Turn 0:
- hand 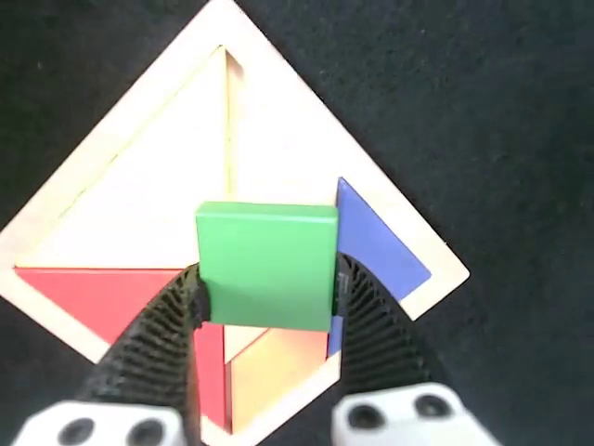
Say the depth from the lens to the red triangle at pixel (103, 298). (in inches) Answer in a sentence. The distance between the lens and the red triangle at pixel (103, 298) is 6.0 inches.
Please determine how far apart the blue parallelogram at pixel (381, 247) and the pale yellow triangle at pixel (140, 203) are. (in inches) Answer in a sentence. The vector from the blue parallelogram at pixel (381, 247) to the pale yellow triangle at pixel (140, 203) has a length of 3.4 inches.
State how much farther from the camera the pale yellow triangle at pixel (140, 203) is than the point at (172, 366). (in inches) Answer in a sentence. From the camera, the pale yellow triangle at pixel (140, 203) is more distant than the point at (172, 366) by 2.1 inches.
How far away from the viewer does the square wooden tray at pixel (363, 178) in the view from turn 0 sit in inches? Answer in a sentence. The estimated depth of the square wooden tray at pixel (363, 178) in the view from turn 0 from the camera is 5.7 inches.
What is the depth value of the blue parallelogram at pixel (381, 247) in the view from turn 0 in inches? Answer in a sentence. The blue parallelogram at pixel (381, 247) in the view from turn 0 appears at a camera distance of 6.0 inches.
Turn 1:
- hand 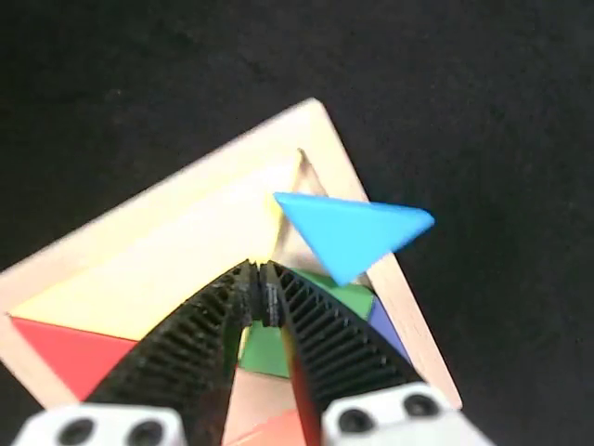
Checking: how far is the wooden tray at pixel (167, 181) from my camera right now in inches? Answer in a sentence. The wooden tray at pixel (167, 181) lies at roughly 5.0 inches from the camera.
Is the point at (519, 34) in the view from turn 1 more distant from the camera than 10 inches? No
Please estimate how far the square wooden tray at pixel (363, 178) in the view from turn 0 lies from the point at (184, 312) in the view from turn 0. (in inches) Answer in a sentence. As the crow flies, the square wooden tray at pixel (363, 178) in the view from turn 0 to the point at (184, 312) in the view from turn 0 is 2.9 inches.
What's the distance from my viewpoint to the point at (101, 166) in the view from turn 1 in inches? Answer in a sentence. The point at (101, 166) in the view from turn 1 sits 4.9 inches from the camera.
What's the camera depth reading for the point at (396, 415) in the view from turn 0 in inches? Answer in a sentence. The image puts the point at (396, 415) in the view from turn 0 at a depth of 3.0 inches.
